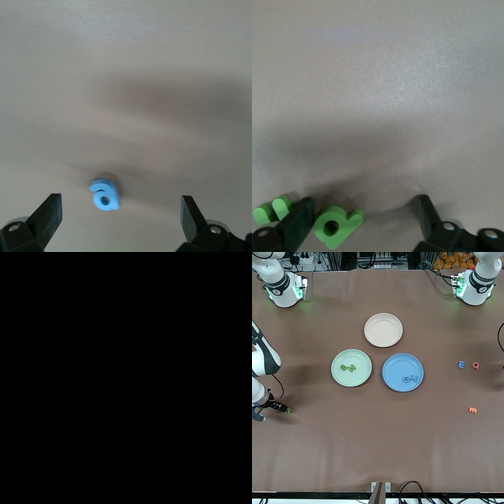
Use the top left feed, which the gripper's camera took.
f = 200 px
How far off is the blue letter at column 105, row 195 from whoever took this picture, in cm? Maybe 20.3 centimeters.
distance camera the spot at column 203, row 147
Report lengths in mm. I'd say 179 millimeters.
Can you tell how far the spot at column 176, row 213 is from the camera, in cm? About 20.6 centimeters from the camera.
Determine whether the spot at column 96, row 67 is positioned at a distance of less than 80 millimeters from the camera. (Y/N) N.
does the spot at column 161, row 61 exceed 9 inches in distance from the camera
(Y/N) N.
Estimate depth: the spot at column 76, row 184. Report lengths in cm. I'd estimate 21.4 centimeters.
